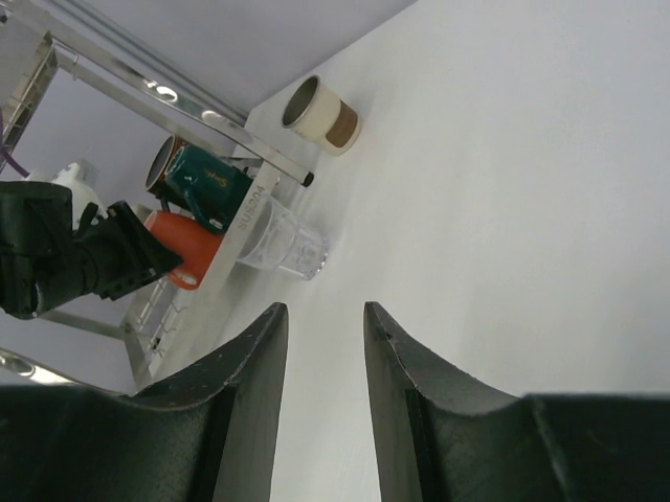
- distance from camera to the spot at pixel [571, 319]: 256 mm
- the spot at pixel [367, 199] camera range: 471 mm
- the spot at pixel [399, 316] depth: 364 mm
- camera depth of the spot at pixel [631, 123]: 276 mm
